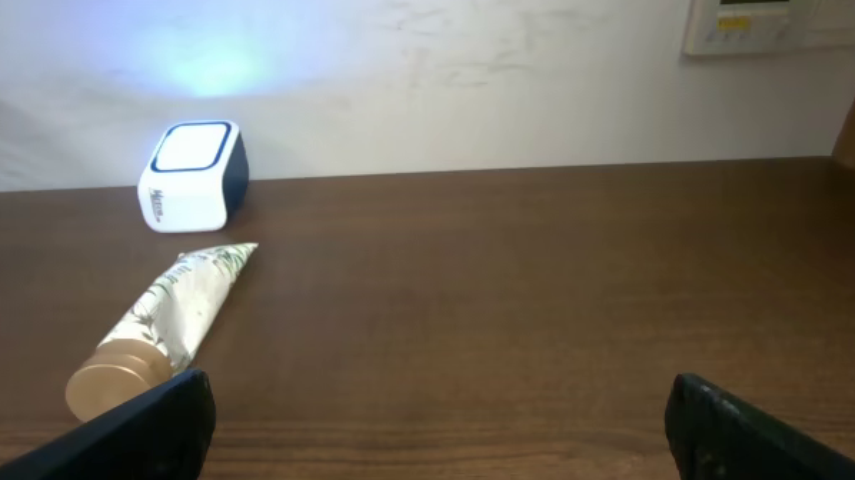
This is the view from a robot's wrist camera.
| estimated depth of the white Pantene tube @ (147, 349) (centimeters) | 30 |
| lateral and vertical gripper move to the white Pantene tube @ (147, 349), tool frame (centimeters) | 19 left, then 12 down |
